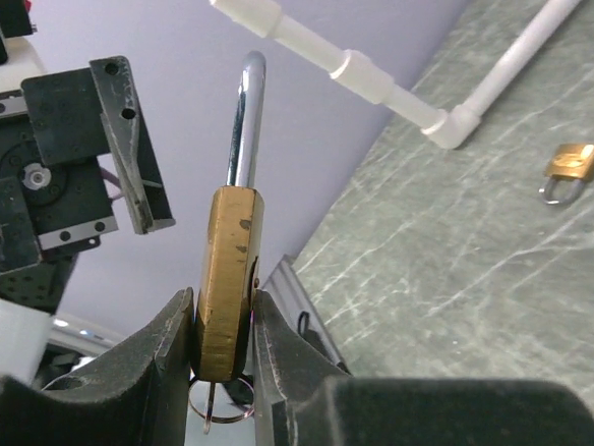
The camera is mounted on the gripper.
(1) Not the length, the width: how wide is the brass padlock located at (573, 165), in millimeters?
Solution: 36 millimeters
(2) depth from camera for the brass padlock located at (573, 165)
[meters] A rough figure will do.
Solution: 0.38 meters
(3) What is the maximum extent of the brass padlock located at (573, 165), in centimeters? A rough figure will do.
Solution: 6 centimeters
